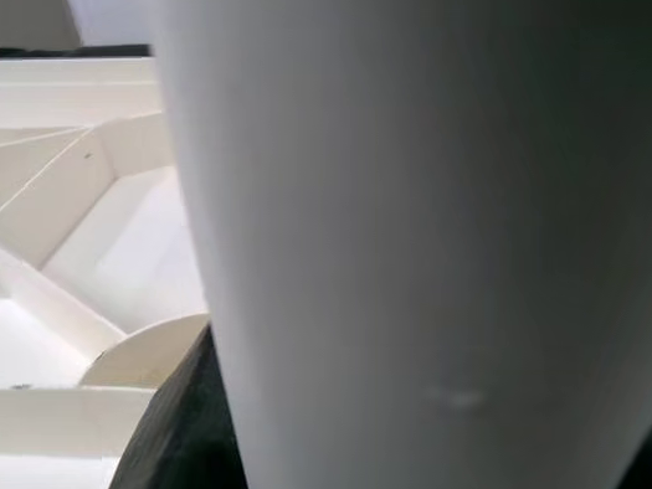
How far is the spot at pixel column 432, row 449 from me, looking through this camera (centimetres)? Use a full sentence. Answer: In camera coordinates, the spot at pixel column 432, row 449 has a depth of 5.8 centimeters.
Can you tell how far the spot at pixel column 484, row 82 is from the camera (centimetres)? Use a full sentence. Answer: The spot at pixel column 484, row 82 is at a depth of 3.9 centimeters.
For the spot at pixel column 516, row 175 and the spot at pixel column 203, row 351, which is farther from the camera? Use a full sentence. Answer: Out of the spot at pixel column 516, row 175 and the spot at pixel column 203, row 351, the one further from the camera is the spot at pixel column 203, row 351.
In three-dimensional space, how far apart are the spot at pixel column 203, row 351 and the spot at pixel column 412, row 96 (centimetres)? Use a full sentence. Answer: As the crow flies, the spot at pixel column 203, row 351 to the spot at pixel column 412, row 96 is 4.5 centimeters.
